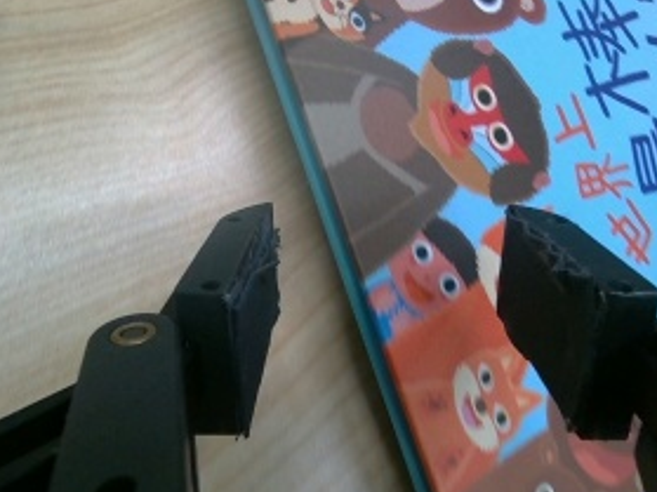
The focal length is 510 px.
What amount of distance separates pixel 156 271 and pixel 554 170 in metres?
0.102

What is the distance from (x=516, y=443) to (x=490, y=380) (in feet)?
0.048

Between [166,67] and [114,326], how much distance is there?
0.075 metres

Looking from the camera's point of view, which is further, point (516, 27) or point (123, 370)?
point (516, 27)

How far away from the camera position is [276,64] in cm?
10.8

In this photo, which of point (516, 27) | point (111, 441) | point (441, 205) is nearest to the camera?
point (111, 441)

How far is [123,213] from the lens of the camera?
0.369ft

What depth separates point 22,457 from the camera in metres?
0.065

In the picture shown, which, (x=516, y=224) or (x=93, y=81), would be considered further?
(x=93, y=81)

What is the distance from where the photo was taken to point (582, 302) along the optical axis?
7.2 centimetres

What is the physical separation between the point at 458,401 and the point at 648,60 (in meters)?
0.132

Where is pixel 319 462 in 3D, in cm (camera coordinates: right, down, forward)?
(-0.2, 5.0, 11.8)

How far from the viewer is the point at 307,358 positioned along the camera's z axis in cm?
12.1

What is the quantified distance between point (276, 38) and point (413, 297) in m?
0.061

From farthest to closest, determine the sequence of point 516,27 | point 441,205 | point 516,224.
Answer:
point 516,27 > point 441,205 > point 516,224

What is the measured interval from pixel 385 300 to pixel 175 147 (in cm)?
6.0

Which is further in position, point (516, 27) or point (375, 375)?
point (516, 27)

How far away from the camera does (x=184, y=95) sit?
0.402ft

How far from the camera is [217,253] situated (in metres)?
0.081

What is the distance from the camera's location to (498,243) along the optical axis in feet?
0.388

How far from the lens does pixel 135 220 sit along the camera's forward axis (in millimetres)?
113

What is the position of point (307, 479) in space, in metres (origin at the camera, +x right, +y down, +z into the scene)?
(-0.005, 0.053, 0.116)

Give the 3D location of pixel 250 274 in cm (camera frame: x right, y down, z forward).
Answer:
(-1.2, 0.4, 7.9)
